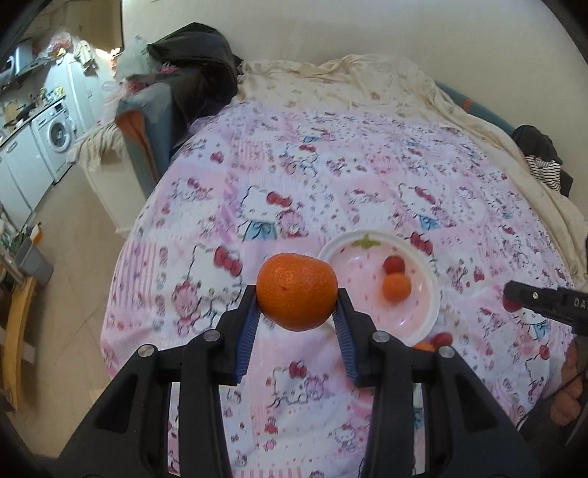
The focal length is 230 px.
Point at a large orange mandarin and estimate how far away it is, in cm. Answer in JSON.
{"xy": [297, 288], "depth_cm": 10.3}
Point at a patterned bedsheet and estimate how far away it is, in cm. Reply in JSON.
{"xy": [262, 183], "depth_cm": 42.5}
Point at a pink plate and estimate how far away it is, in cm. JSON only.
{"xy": [356, 254], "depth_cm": 35.1}
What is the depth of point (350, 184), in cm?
46.7
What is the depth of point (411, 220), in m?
0.382
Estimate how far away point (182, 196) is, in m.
0.346
